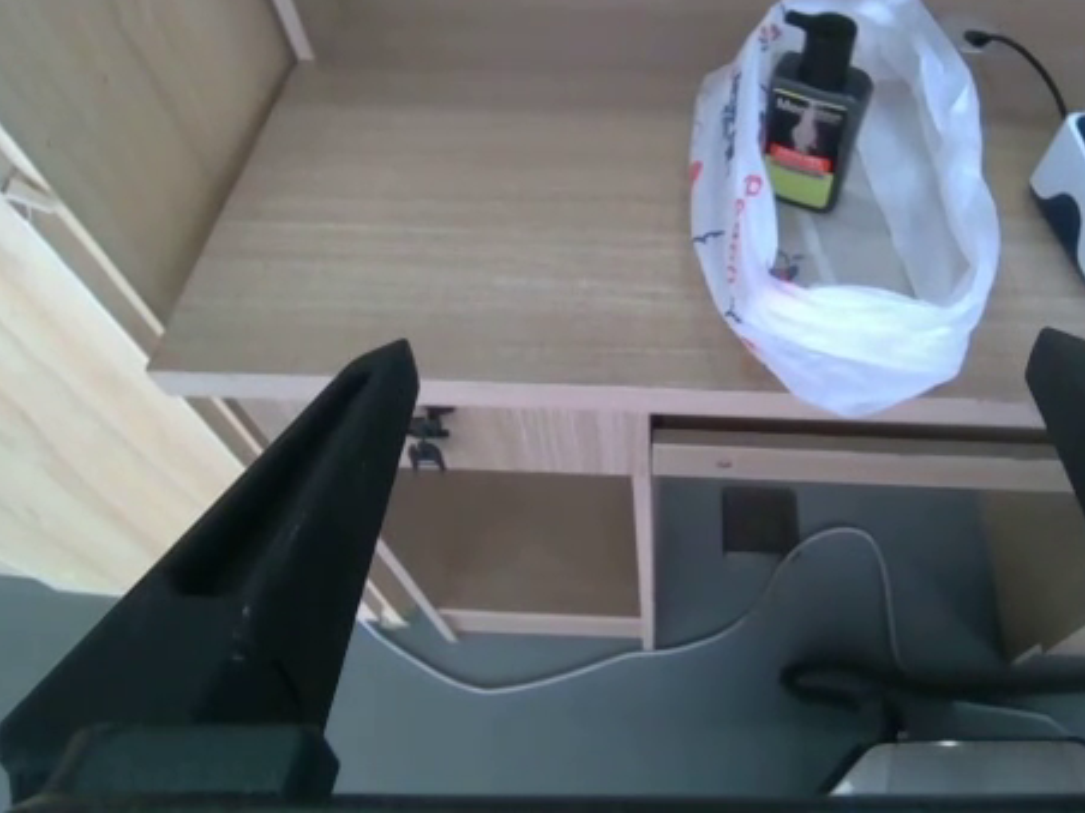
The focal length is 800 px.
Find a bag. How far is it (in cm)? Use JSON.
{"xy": [853, 310], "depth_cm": 40.4}
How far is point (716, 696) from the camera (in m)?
1.018
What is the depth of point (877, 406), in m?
0.443
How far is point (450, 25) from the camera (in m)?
0.685
